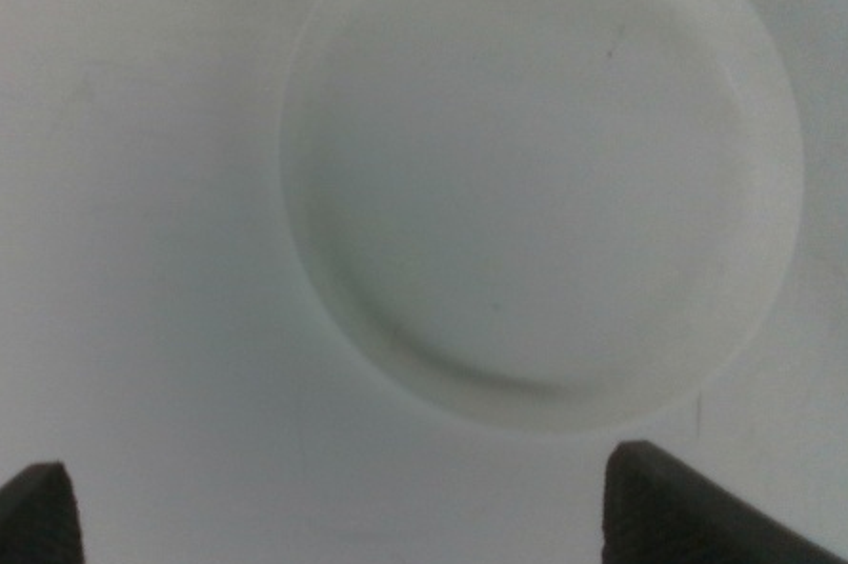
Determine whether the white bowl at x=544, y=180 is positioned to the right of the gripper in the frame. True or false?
true

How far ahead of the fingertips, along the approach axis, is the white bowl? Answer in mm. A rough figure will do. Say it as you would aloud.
one hundred ninety-eight millimetres

